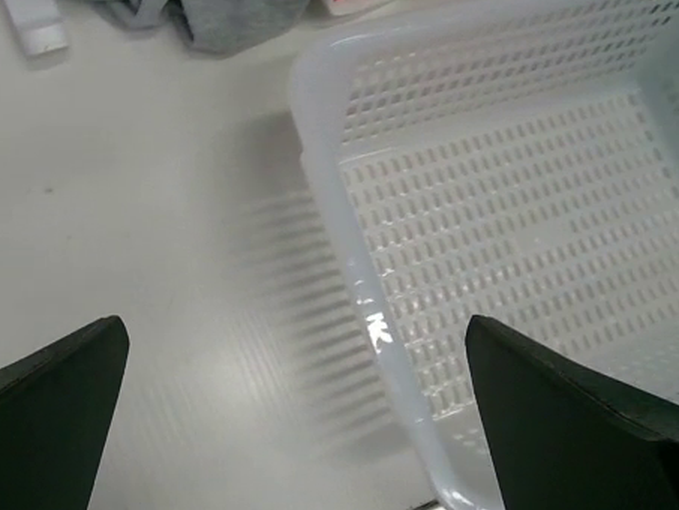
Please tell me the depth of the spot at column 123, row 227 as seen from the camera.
36.1 cm
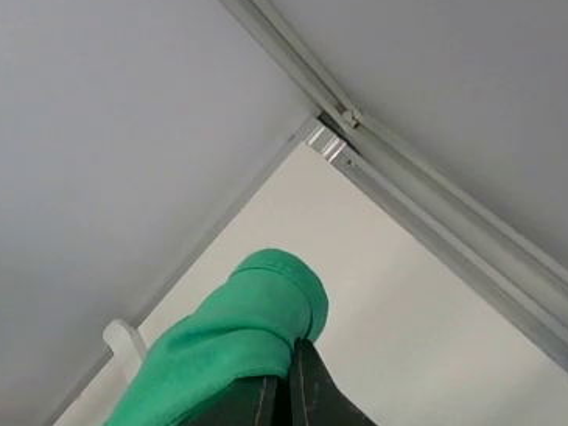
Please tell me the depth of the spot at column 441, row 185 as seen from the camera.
58.3 cm
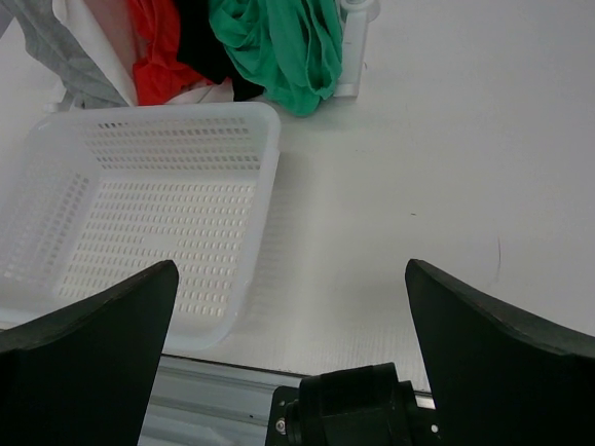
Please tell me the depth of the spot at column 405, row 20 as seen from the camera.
58.4 cm
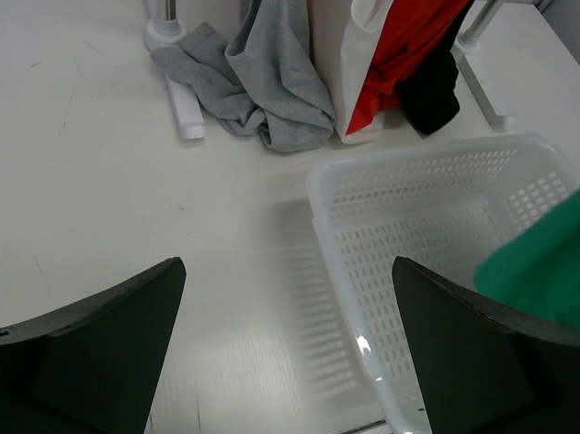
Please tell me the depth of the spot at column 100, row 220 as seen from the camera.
38.3 cm
